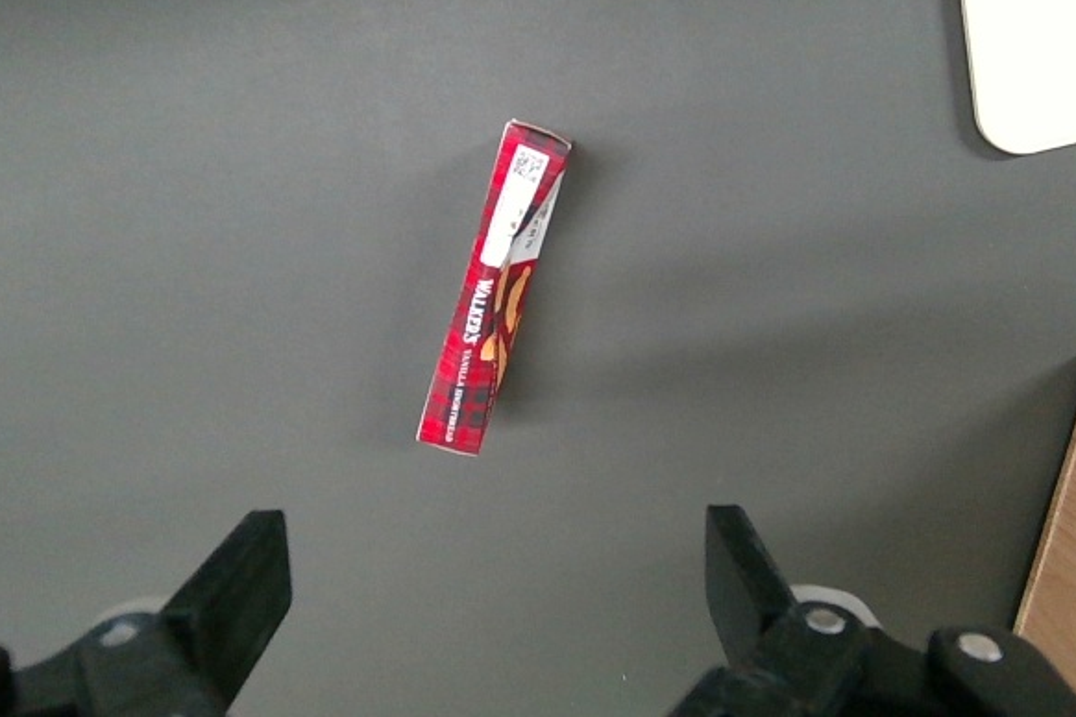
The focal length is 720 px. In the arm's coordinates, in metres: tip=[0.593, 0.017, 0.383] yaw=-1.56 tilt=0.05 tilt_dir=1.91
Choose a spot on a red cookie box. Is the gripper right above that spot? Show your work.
Red cookie box: pixel (498, 287)
Where the gripper would land: (551, 260)
Error right in the image ≈ -0.029 m
Error up in the image ≈ -0.002 m
Image right, in the arm's axes = (cos(yaw), sin(yaw)) = (cos(-1.56), sin(-1.56)) = (0.011, -1.000)
Image up, in the arm's axes = (-sin(yaw), cos(yaw)) = (1.000, 0.011)
Move = error right × image right + error up × image up = -0.029 × (0.011, -1.000) + (-0.002) × (1.000, 0.011) = (-0.002, 0.029) m
Target = tip + move = (0.593, 0.017) + (-0.002, 0.029) = (0.591, 0.046) m
Length of the move = √((-0.002)² + 0.029²) = 0.029 m
Lined up (within 0.02 m)? 0.029 ≥ 0.02, so no
